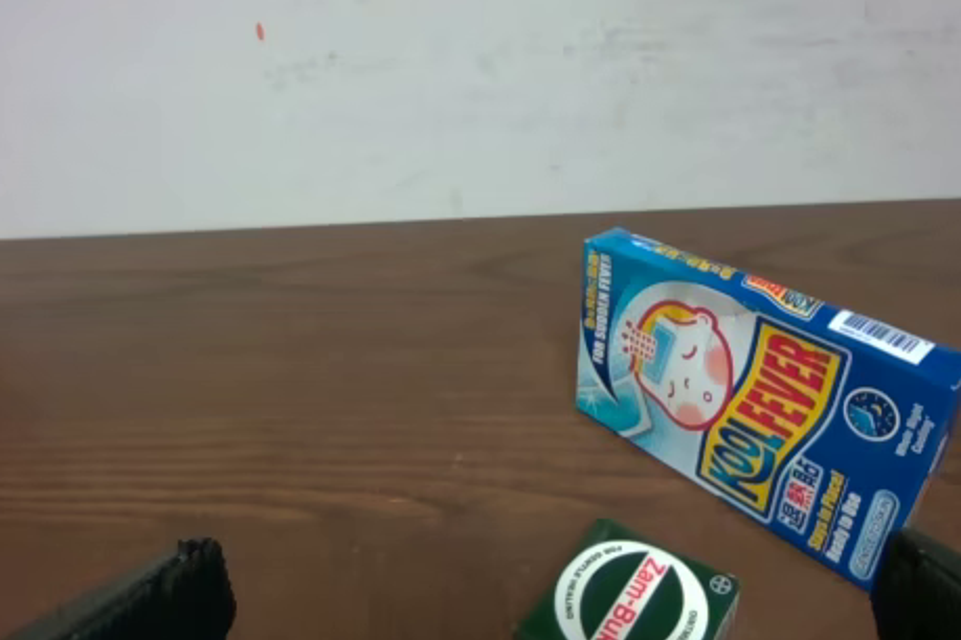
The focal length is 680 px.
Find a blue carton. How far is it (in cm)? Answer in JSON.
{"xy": [769, 390], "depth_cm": 28.3}
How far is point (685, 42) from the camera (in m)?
0.52
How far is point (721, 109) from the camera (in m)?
0.54
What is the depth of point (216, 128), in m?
0.56
